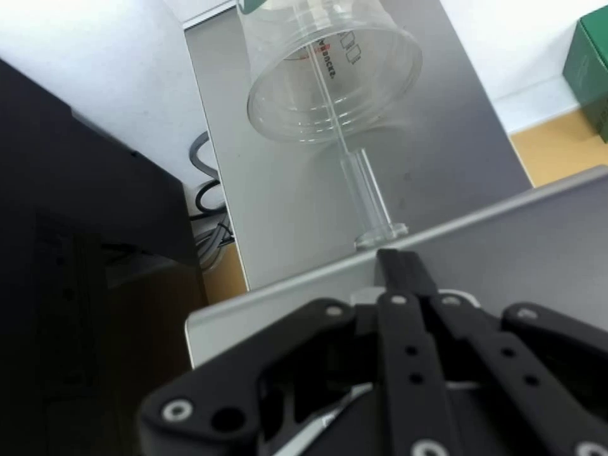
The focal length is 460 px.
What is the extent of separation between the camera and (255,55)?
23.8 centimetres

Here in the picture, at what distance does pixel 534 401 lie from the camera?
8.1 cm

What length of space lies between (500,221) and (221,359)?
122mm

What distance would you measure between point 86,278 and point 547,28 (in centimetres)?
54.4

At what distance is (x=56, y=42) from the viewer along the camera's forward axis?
0.366 meters

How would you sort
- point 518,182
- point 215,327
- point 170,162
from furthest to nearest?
point 170,162 > point 518,182 > point 215,327

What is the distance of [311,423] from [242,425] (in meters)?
0.032

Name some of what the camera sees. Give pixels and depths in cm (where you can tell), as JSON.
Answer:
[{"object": "clear nozzle", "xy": [368, 196]}, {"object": "panel", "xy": [541, 253], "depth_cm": 16.7}]

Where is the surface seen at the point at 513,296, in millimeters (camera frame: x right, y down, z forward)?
(76, 25, 166)

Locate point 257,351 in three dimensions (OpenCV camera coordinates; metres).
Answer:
(-0.010, 0.027, 0.103)

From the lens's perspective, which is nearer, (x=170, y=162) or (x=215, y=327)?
(x=215, y=327)

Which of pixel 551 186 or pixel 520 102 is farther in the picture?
pixel 520 102

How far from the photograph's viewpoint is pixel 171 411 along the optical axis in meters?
0.085

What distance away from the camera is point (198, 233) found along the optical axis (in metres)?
0.641

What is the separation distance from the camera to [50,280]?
33.3cm

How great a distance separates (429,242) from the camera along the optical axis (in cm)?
18.0

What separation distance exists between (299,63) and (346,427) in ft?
0.868

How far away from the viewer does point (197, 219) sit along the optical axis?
63.6cm
